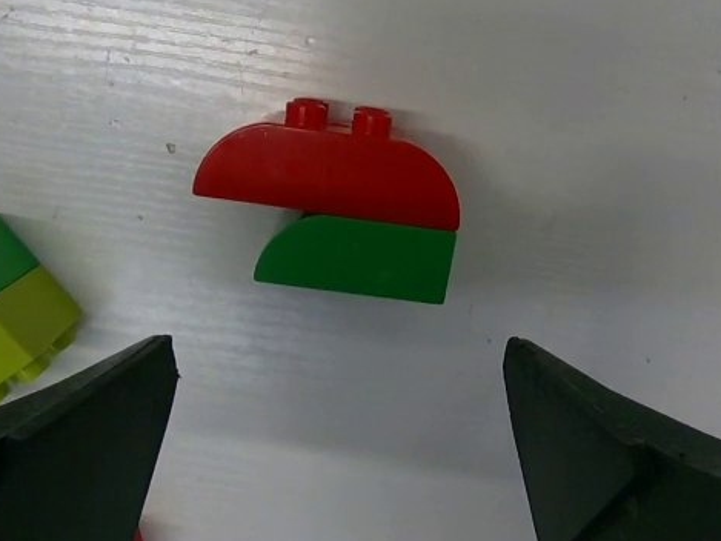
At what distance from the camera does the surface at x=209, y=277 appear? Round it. roughly 18 centimetres
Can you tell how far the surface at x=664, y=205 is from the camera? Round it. roughly 17 centimetres
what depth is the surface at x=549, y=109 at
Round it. roughly 16 centimetres
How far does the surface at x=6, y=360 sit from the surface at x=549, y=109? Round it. roughly 16 centimetres
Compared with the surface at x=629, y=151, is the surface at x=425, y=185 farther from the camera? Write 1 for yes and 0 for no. 0
